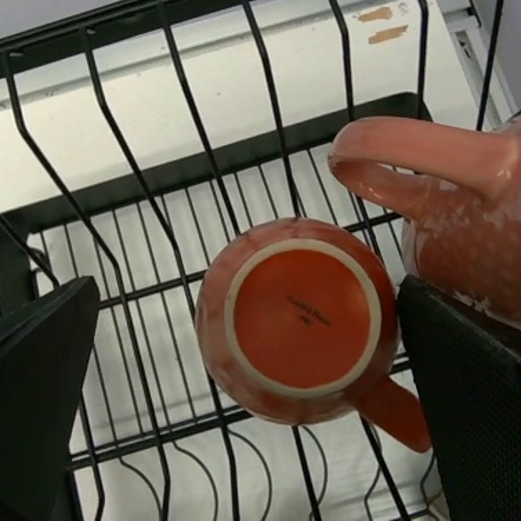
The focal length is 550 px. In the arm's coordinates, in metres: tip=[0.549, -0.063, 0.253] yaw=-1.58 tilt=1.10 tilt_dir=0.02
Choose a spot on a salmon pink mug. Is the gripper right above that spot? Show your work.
Salmon pink mug: pixel (295, 319)
Going straight down, the gripper lands at: (243, 263)
Gap right in the image ≈ 0.014 m
Gap up in the image ≈ -0.015 m
Image right, in the arm's axes = (cos(yaw), sin(yaw)) = (cos(-1.58), sin(-1.58)) = (-0.009, -1.000)
Image up, in the arm's axes = (-sin(yaw), cos(yaw)) = (1.000, -0.009)
Move = gap right * image right + gap up * image up = 0.014 * (-0.009, -1.000) + (-0.015) * (1.000, -0.009) = (-0.015, -0.014) m
New position = tip + move = (0.549, -0.063) + (-0.015, -0.014) = (0.534, -0.077) m
Distance to move = sqrt((-0.015)^2 + (-0.014)^2) = 0.021 m
Lined up (within 0.02 m)? 0.021 >= 0.02, so no
